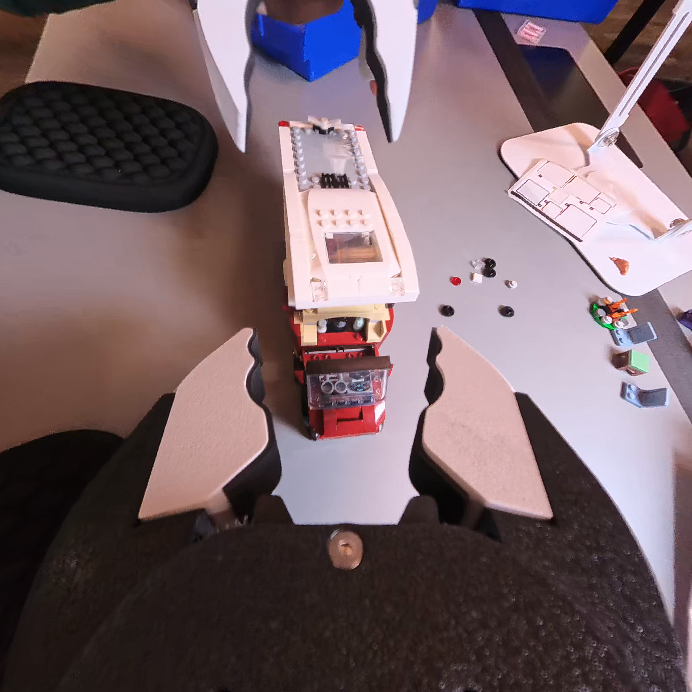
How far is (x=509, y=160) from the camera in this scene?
0.33 metres

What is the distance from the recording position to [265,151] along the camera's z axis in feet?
0.97

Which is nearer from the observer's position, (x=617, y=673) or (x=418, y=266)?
(x=617, y=673)

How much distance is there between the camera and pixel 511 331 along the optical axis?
10.12 inches

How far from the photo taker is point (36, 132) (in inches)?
9.60

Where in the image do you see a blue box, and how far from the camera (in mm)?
[307,41], 303 mm

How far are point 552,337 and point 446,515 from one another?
10.00 inches

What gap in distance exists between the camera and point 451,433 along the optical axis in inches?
2.95

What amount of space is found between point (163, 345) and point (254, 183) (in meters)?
0.18

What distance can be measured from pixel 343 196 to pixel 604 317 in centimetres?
26.5

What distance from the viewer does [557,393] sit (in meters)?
0.24

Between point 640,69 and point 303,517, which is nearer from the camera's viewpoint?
point 303,517

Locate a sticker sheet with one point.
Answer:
[599,209]

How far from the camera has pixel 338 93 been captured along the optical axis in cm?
34.3

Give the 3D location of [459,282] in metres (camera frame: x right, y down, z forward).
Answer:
(0.104, -0.059, 0.266)

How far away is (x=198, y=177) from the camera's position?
257 mm

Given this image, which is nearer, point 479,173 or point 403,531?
point 403,531

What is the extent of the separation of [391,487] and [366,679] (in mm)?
174

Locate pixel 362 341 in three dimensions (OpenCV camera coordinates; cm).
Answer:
(1.0, -0.3, 18.6)
